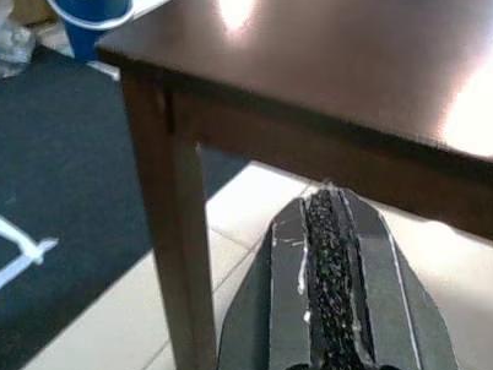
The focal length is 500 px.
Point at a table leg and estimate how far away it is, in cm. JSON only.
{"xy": [169, 167], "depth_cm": 40.9}
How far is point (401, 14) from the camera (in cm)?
41.0
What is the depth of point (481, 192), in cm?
28.1
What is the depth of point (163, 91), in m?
0.358
